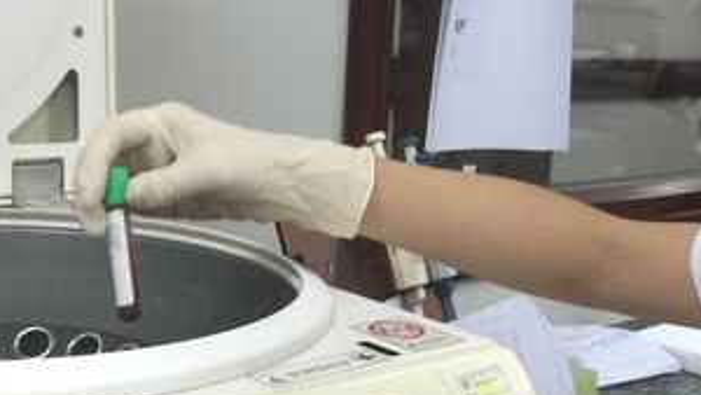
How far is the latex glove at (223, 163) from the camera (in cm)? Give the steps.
Endpoints: (75, 165), (373, 175)
Physical span ≈ 15.8 cm
Span in the image = √((373 − 75)² + (175 − 165)²) = 298 px
Focal length ≈ 1250 px
Depth = focal length × physical span / span in the image = 1250 × 15.8 / 298 = 66.3 cm
